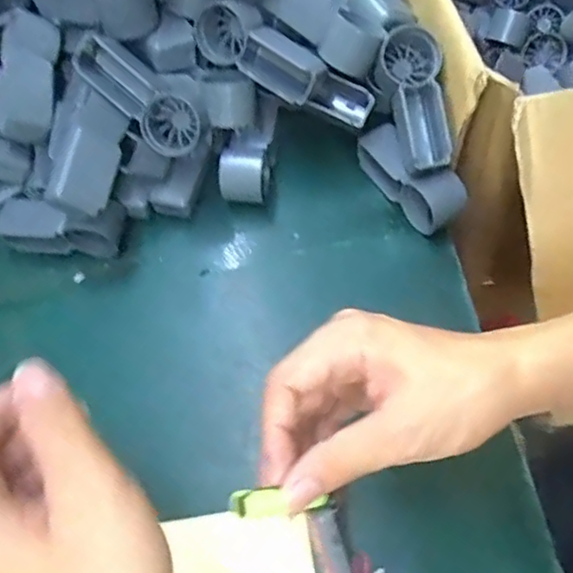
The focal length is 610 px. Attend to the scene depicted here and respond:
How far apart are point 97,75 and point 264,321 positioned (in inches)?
8.07

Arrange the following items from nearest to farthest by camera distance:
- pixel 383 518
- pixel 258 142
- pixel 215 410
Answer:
pixel 383 518
pixel 215 410
pixel 258 142

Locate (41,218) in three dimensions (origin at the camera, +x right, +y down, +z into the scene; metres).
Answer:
(-0.176, -0.049, 0.443)

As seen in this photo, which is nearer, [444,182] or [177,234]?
[444,182]

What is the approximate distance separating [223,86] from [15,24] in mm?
160

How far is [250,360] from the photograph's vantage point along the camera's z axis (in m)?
0.429

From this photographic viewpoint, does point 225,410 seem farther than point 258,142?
No

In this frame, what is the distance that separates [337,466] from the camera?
281 millimetres

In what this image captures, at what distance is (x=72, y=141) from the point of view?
407mm

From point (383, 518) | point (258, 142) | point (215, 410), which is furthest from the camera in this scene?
point (258, 142)

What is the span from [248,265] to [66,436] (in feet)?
0.771

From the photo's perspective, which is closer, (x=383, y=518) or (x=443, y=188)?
(x=383, y=518)

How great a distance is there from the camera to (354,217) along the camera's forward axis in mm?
457

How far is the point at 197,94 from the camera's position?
16.80 inches

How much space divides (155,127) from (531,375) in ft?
0.980

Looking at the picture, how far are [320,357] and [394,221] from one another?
0.194 m

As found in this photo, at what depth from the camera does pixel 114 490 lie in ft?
0.749

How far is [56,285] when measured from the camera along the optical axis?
1.481 feet

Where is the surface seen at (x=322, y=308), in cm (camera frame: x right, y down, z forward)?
(2.6, 1.6, 44.1)

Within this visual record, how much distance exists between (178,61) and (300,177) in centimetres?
12.3

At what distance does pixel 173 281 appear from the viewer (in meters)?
0.448

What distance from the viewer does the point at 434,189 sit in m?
0.415

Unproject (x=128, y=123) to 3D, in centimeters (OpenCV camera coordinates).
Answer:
(-10.8, -11.1, 41.9)
